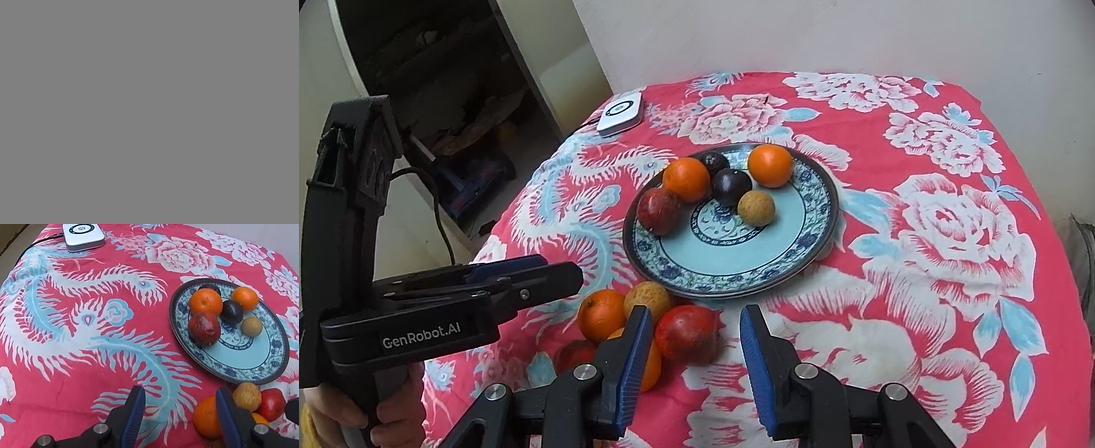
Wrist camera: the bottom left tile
Prompt: Could you estimate how far the blue-patterned plate at column 264, row 359 is from the camera?
Response: about 20.1 centimeters

Prompt: Camera-to-tabletop at column 66, row 321 range?
Response: about 16.8 centimeters

Prompt: The dark plum at column 232, row 312 or the dark red fruit at column 204, row 328: which one is nearer the camera?
Response: the dark red fruit

Prompt: How wide do my fingers need to spread to hold the dark red fruit at column 204, row 328?
Response: about 2.9 centimeters

